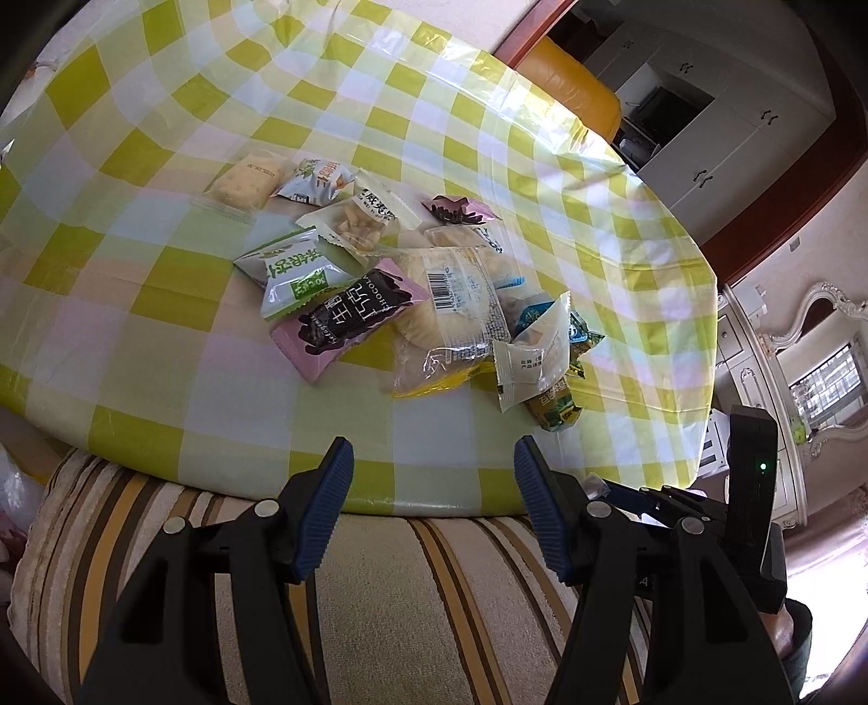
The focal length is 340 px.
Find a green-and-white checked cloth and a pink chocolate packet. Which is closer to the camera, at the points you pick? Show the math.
Green-and-white checked cloth: at (191, 402), depth ~ 13.4 cm
Pink chocolate packet: at (318, 336), depth ~ 16.5 cm
Compare the depths: 13.4 < 16.5
Closer to the camera: green-and-white checked cloth
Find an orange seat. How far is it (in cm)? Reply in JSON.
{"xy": [583, 101], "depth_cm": 101.3}
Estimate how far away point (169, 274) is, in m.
0.151
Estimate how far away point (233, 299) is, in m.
0.169
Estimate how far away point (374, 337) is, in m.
0.208
